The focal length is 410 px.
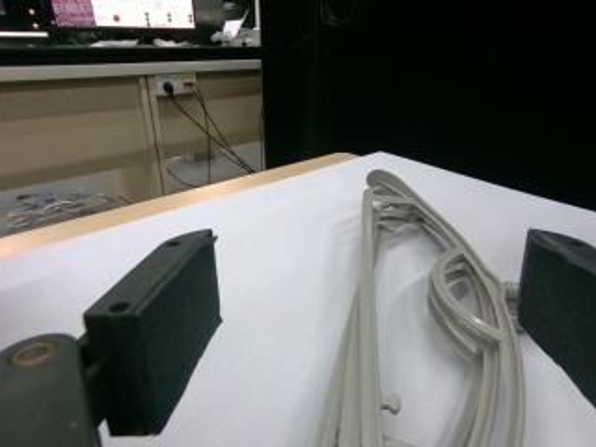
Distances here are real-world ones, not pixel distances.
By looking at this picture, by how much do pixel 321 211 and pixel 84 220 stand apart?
286 millimetres

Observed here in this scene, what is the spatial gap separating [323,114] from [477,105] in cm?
61.3

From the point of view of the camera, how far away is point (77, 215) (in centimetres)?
195.1

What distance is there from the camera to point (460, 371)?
0.267m

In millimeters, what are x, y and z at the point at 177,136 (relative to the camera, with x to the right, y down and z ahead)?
(-494, -361, 1735)

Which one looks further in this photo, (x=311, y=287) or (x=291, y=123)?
(x=291, y=123)

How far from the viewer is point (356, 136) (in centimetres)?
136.2

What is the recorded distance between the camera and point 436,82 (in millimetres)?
1054

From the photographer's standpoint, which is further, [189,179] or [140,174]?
[189,179]

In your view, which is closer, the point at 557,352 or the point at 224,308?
the point at 557,352

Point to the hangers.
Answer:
[371,308]

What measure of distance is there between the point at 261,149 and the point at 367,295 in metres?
1.772

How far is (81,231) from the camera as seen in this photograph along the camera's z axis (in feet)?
1.581

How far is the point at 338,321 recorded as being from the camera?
31.6 centimetres

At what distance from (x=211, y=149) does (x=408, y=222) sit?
60.09 inches

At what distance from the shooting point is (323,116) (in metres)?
1.465

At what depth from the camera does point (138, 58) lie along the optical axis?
1.514 metres

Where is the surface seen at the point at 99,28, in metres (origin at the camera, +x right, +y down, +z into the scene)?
(-0.842, -0.833, 1.808)
